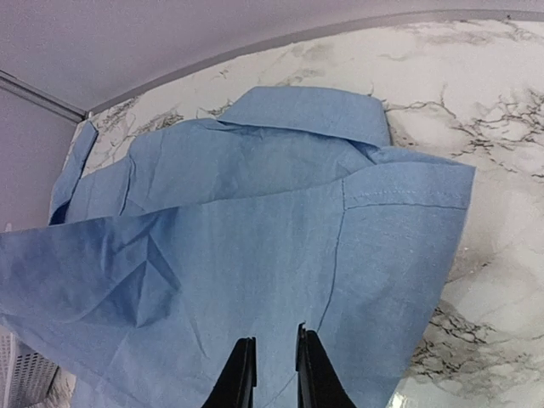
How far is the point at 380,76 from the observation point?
0.623ft

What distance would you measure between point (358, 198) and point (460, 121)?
85 mm

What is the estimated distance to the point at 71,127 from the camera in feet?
2.003

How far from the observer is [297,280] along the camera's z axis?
172 mm

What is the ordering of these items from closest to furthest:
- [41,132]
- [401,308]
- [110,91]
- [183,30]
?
[401,308] → [183,30] → [110,91] → [41,132]

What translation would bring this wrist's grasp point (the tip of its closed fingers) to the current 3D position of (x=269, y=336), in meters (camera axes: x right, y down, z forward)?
(0.001, 0.036, 0.084)

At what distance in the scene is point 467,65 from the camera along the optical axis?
153 millimetres

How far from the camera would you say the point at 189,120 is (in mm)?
277

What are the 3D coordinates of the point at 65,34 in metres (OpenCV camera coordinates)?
(-0.286, -0.240, 0.305)

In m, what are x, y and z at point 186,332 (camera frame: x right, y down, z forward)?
(-0.064, 0.107, 0.218)

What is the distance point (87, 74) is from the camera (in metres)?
0.417

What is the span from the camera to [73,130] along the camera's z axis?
61.5cm

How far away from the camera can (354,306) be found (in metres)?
0.148

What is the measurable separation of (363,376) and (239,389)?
115 millimetres

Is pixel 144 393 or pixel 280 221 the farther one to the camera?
pixel 144 393

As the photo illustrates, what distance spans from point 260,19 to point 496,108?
0.756ft

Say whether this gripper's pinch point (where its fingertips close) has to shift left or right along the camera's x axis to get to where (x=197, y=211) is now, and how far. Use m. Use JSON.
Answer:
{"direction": "left", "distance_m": 0.053}

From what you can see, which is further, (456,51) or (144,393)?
(144,393)

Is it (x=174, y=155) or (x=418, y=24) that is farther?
(x=174, y=155)

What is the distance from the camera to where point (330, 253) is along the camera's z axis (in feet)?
0.533

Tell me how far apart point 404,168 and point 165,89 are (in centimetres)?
32.4

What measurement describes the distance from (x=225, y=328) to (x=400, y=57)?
9.36 inches

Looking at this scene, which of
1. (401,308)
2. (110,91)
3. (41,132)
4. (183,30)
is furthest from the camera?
(41,132)

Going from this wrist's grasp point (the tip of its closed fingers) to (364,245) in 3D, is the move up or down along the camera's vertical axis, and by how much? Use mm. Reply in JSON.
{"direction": "up", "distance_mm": 28}

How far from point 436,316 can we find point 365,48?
0.198 meters

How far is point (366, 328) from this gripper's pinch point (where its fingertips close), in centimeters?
7.5

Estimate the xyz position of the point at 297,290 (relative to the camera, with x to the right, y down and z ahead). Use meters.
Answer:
(0.020, 0.054, 0.171)
